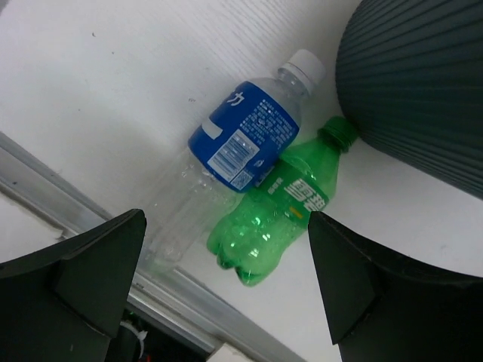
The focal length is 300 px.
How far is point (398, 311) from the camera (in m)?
0.067
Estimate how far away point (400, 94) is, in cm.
15.9
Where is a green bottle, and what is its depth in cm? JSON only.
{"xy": [275, 219], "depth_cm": 23.5}
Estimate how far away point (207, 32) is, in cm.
24.5
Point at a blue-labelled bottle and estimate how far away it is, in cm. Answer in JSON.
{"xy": [245, 139], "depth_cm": 20.9}
